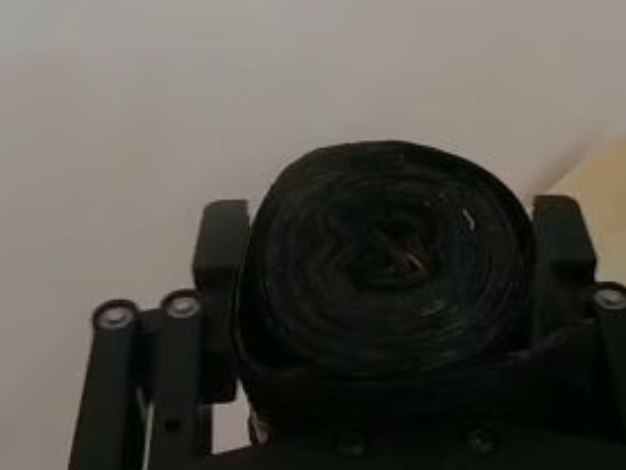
In this picture, how far from the camera is the surface at (618,382)? Answer in centimetres. approx. 14.6 centimetres
Which has the larger distance to the camera, the surface at (354,366) or the surface at (504,139)? the surface at (504,139)
please estimate depth for the surface at (26,373)
Answer in centimetres. approx. 29.7 centimetres
Find the real distance, not the image one, between the surface at (316,348) and the surface at (504,139). Answer in centimetres. approx. 33.0 centimetres
